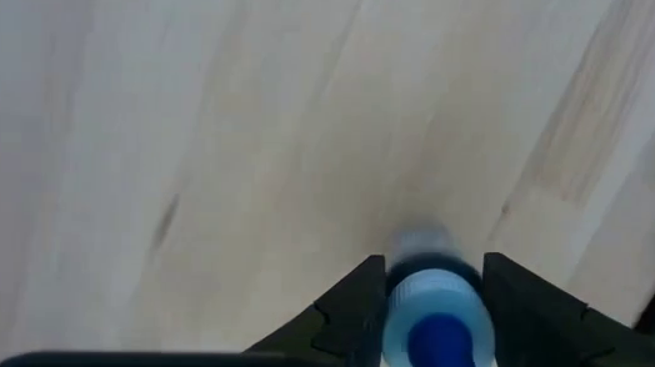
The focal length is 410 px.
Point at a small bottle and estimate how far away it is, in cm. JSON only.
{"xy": [438, 347], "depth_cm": 8.0}
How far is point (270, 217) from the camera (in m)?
0.18
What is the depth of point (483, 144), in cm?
17.9
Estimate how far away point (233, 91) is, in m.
0.17
